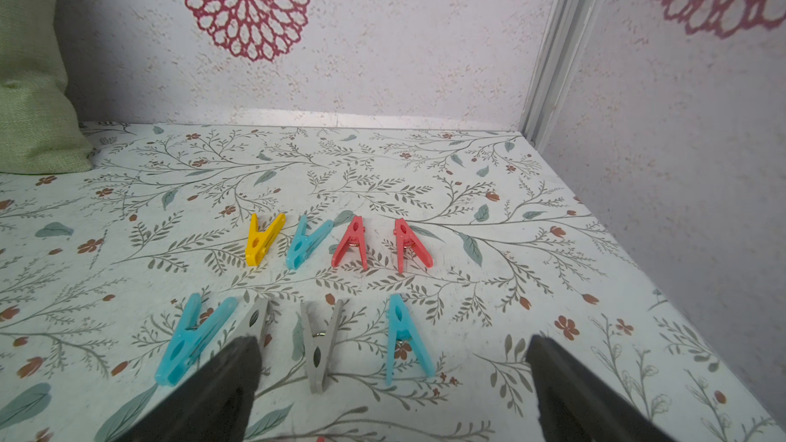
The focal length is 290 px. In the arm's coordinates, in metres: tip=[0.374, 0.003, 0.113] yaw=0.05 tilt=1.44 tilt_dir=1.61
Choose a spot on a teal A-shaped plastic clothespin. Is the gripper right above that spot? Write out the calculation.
Teal A-shaped plastic clothespin: at (400, 324)
Spot straight below the gripper: below the image
Gap right in the image ≈ 0.007 m
Gap up in the image ≈ 0.068 m
Image right, in the arm's axes = (cos(yaw), sin(yaw)) = (cos(0.05), sin(0.05)) = (0.999, 0.050)
Image up, in the arm's axes = (-sin(yaw), cos(yaw)) = (-0.050, 0.999)
Move = gap right × image right + gap up × image up = 0.007 × (0.999, 0.050) + 0.068 × (-0.050, 0.999) = (0.004, 0.068) m
New position = tip + move = (0.374, 0.003) + (0.004, 0.068) = (0.378, 0.071) m
Length of the move = √(0.004² + 0.068²) = 0.068 m
Lined up (within 0.02 m)? 0.068 ≥ 0.02, so no
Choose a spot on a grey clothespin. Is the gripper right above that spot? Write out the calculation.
Grey clothespin: at (316, 344)
Spot straight below the gripper: below the image
Gap right in the image ≈ -0.046 m
Gap up in the image ≈ 0.052 m
Image right, in the arm's axes = (cos(yaw), sin(yaw)) = (cos(0.05), sin(0.05)) = (0.999, 0.050)
Image up, in the arm's axes = (-sin(yaw), cos(yaw)) = (-0.050, 0.999)
Move = gap right × image right + gap up × image up = -0.046 × (0.999, 0.050) + 0.052 × (-0.050, 0.999) = (-0.049, 0.050) m
New position = tip + move = (0.374, 0.003) + (-0.049, 0.050) = (0.325, 0.053) m
Length of the move = √((-0.049)² + 0.050²) = 0.070 m
Lined up (within 0.02 m)? 0.070 ≥ 0.02, so no
